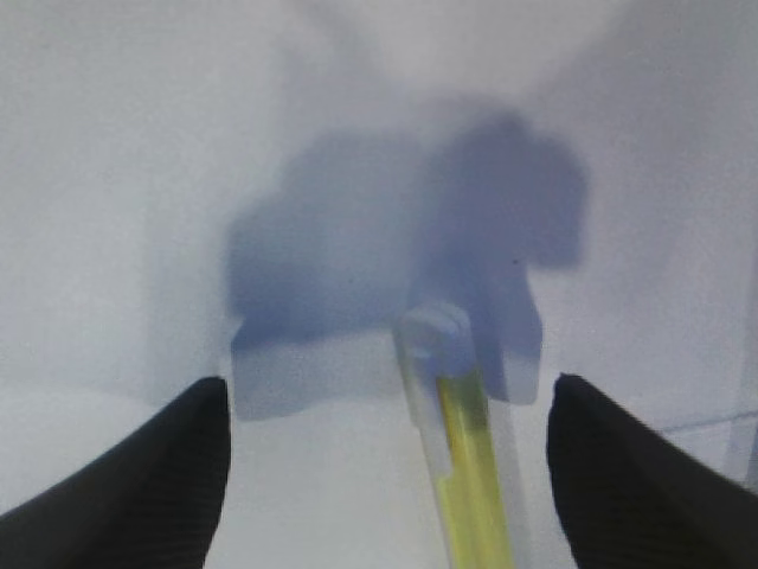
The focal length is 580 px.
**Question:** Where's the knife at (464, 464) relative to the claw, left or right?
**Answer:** right

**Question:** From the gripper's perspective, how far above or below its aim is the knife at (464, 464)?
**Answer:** 0.011 m down

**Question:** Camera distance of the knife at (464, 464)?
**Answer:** about 0.124 m

